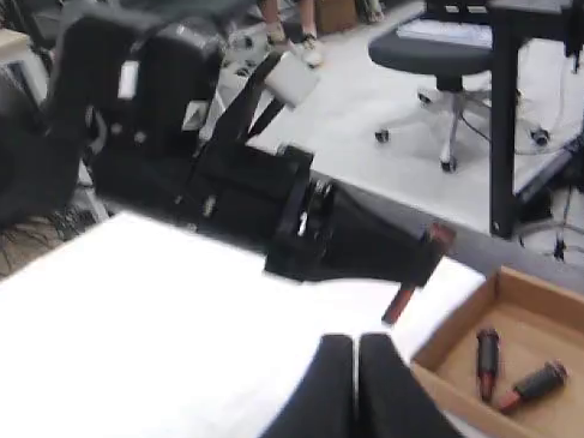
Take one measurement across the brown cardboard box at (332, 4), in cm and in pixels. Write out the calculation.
Physical span: about 22.1 cm
Endpoints: (317, 6), (354, 3)
Span in pixels = sqrt((354 - 317)^2 + (6 - 3)^2) = 37 px
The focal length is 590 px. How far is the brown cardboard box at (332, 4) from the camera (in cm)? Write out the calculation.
Distance from the camera = focal length * physical span / span in pixels = 590 * 22.1 / 37 = 352.4 cm
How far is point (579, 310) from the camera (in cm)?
54.6
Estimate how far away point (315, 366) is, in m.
0.101
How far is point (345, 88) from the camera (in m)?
2.812
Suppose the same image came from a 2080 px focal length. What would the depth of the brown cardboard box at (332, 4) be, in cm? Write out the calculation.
Distance from the camera = focal length * physical span / span in pixels = 2080 * 22.1 / 37 = 1242.4 cm
